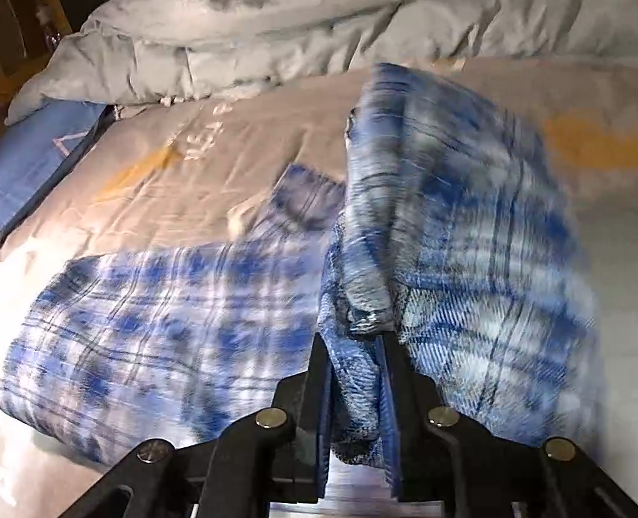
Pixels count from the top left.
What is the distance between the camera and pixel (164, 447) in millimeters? Roughly 71 mm
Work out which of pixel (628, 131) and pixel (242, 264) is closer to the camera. Pixel (242, 264)
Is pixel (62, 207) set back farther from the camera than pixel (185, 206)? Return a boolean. True
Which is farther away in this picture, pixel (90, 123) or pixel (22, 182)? Pixel (90, 123)
